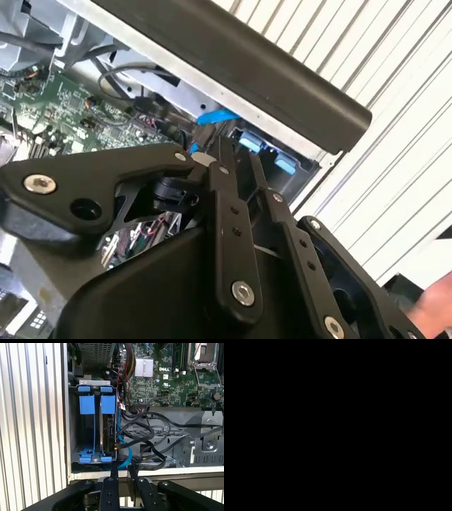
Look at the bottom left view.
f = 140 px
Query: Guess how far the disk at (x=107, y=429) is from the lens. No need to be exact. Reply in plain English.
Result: Along the camera's viewing axis, the disk at (x=107, y=429) is 21 centimeters out.
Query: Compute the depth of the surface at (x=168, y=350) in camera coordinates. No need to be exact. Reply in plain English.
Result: From where the picture was taken, the surface at (x=168, y=350) is about 34 centimeters away.
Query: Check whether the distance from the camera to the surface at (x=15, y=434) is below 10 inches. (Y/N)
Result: N
